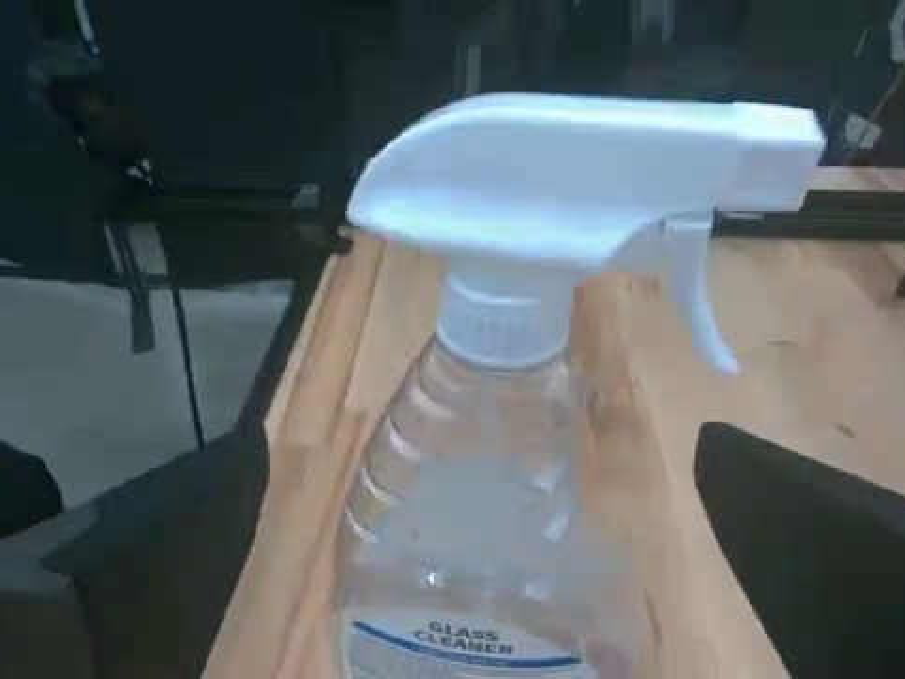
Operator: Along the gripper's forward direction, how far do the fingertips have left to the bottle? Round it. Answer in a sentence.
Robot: The along-axis distance from the fingertips to the bottle works out to 4 centimetres.
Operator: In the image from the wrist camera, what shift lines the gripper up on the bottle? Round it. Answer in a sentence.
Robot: Aiming the tool tip at the bottle without moving forward requires 2 centimetres right and 4 centimetres up.
